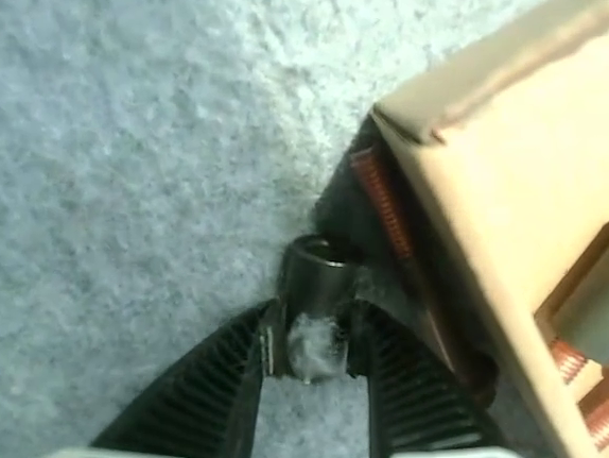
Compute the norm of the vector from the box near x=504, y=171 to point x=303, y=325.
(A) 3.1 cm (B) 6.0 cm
(B) 6.0 cm
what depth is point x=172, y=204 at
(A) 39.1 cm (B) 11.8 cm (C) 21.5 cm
(B) 11.8 cm
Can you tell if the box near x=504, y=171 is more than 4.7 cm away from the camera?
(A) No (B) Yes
(B) Yes
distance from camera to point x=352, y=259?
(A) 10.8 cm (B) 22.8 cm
(A) 10.8 cm
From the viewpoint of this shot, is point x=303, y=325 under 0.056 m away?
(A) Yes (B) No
(B) No
